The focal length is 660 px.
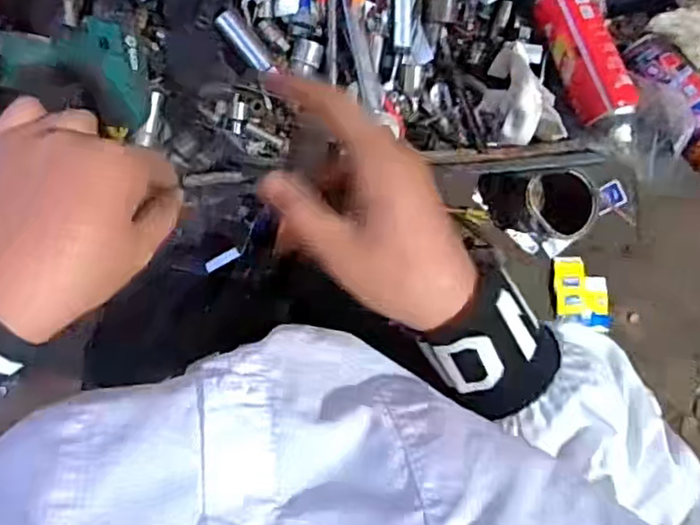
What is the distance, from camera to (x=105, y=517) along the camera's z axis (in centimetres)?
24.8

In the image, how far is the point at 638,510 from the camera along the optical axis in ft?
1.169

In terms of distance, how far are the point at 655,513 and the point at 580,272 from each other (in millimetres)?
1170

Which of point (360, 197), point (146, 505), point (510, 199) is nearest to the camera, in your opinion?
point (146, 505)

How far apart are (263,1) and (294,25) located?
4.4 cm

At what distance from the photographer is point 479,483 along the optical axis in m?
0.269

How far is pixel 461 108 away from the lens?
0.758 m

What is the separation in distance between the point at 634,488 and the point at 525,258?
1.165m

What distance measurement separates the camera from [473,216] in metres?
1.488

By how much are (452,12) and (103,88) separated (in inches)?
15.54

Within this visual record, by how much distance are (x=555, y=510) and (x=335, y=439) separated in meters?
0.089

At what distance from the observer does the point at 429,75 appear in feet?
2.487

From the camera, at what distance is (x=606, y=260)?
66.23 inches

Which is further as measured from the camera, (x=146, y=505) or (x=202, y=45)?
(x=202, y=45)

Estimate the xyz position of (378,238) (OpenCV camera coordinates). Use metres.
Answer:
(0.014, -0.013, 0.327)

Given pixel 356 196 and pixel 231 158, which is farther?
pixel 231 158

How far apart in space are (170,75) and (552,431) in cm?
57.7

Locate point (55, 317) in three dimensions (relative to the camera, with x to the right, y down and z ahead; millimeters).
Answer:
(-128, 22, 295)

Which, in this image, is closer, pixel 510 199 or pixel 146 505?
pixel 146 505

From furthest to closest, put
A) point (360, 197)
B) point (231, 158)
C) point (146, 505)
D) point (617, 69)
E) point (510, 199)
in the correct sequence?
point (510, 199), point (231, 158), point (617, 69), point (360, 197), point (146, 505)

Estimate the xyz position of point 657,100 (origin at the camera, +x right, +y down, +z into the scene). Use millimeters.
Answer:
(333, -177, 691)

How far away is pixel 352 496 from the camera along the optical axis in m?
0.266

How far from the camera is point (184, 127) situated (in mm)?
744
